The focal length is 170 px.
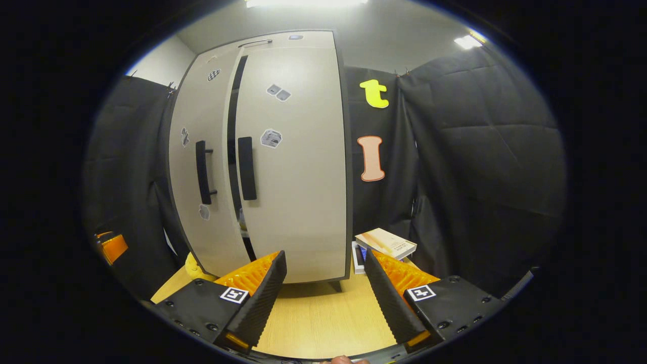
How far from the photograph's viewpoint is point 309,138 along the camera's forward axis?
30.8 centimetres

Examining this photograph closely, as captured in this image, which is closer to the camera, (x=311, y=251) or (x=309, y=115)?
(x=309, y=115)

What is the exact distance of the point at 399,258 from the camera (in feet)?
1.740

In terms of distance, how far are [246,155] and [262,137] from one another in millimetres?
51

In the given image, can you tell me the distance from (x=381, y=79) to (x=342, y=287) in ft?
4.461

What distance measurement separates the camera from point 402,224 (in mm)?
902

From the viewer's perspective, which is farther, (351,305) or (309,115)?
(351,305)

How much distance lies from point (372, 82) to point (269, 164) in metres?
0.997

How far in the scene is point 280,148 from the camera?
0.979 feet

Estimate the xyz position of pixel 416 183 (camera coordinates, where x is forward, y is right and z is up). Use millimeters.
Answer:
(880, 570, 18)

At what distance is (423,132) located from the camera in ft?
2.494

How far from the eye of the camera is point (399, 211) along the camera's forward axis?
2.984 feet

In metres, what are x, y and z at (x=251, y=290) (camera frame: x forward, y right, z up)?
(0.073, -0.045, -0.075)

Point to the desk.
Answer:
(313, 318)

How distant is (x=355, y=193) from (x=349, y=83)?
767mm

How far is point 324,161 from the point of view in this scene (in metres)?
0.324

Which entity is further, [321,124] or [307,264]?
[307,264]

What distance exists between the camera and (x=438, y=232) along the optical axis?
72.0 cm
